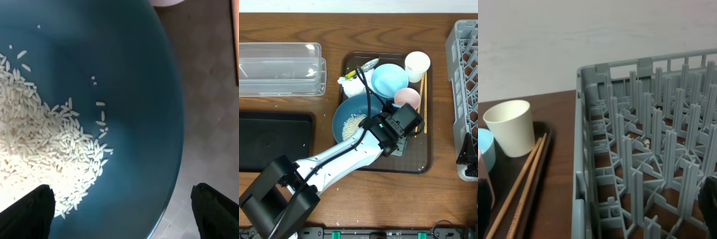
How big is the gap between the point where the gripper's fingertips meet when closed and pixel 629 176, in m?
0.19

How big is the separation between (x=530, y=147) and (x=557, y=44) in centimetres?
29.3

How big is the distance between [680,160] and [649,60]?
241mm

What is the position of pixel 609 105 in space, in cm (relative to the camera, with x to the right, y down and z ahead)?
(2.4, -2.9, 45.5)

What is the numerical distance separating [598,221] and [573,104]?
338mm

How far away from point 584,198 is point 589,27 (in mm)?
455

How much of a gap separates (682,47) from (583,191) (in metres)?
0.51

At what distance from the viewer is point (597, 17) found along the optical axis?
0.52m

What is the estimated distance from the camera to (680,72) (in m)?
0.47

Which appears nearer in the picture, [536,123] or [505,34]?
[536,123]

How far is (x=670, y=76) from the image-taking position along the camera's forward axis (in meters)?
0.47

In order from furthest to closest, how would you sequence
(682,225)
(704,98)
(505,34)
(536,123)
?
(505,34), (536,123), (704,98), (682,225)

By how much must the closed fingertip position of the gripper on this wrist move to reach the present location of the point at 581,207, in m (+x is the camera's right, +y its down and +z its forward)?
(-0.010, 0.033, 0.069)

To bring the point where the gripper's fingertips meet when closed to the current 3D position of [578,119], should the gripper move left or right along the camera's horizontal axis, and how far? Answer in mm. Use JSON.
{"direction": "left", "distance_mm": 23}

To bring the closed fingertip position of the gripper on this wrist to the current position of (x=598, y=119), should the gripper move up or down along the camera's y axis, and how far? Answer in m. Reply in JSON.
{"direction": "up", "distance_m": 0.035}

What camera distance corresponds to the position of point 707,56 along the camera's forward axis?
46.2 cm

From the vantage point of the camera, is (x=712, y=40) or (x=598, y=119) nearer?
(x=598, y=119)

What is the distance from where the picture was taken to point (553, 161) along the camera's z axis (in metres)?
0.36

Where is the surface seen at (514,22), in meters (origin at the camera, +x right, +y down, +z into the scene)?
(-0.202, -0.236, 0.513)

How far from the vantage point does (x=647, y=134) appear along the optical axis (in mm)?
392

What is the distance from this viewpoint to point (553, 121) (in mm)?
473

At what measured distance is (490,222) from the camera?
0.27 meters

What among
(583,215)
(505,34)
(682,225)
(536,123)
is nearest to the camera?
(583,215)

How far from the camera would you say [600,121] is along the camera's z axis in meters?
0.44

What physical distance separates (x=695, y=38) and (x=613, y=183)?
1.477 feet

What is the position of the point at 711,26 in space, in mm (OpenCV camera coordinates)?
(285, -233, 541)

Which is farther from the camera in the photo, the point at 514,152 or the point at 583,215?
the point at 514,152
